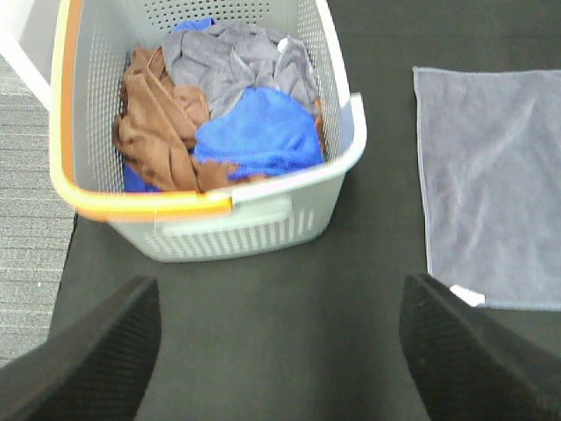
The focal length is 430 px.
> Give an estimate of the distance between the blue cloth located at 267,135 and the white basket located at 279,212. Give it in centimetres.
14.2 centimetres.
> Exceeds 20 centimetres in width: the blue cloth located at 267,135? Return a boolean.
False
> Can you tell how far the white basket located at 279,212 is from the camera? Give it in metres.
0.392 metres.
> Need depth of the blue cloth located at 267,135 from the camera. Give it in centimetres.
50.5 centimetres.
